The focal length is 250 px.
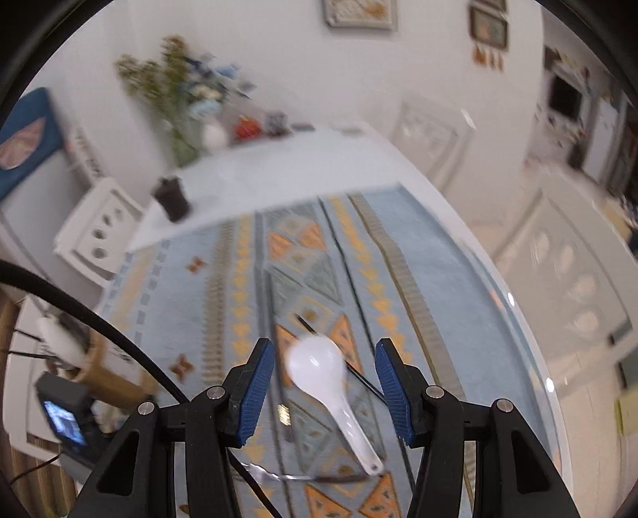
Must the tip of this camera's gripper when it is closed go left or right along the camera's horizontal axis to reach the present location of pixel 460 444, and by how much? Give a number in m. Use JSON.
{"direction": "right", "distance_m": 0.038}

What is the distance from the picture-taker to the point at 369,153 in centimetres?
61.0

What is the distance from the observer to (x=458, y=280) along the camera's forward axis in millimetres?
317

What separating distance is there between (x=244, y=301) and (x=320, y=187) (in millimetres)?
312

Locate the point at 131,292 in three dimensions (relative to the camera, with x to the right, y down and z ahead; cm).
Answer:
(-37.8, 2.0, 38.7)

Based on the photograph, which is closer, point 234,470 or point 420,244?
point 234,470

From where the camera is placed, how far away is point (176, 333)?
12.54 inches

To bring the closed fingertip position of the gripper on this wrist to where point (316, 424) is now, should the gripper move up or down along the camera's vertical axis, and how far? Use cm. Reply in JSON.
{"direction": "down", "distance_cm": 11.6}

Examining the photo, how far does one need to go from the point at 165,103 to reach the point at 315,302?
0.880 meters

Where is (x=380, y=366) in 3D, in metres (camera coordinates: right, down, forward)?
(0.028, 0.039, 0.106)

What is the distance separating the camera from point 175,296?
36.3 cm

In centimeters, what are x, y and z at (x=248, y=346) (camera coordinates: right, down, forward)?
(-9.2, 8.1, 29.7)

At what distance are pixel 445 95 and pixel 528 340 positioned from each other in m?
0.878

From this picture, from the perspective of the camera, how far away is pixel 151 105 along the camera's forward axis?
1.768 feet

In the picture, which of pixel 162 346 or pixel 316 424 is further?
pixel 162 346

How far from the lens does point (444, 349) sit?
0.859ft

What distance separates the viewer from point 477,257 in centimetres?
33.8

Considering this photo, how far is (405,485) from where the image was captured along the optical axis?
176mm

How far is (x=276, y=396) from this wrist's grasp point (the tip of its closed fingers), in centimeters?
16.6

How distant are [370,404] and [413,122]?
0.801 meters

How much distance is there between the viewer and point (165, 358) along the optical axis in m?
0.295

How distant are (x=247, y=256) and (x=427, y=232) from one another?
1.012 feet

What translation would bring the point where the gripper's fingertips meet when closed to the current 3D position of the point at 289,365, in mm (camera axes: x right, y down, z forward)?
(-37, 58, 141)

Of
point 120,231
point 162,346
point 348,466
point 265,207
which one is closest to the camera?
point 348,466

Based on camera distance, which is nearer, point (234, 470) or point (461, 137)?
point (234, 470)

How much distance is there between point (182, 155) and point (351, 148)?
0.617 metres

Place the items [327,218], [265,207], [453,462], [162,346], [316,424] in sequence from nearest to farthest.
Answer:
[453,462] < [316,424] < [162,346] < [327,218] < [265,207]
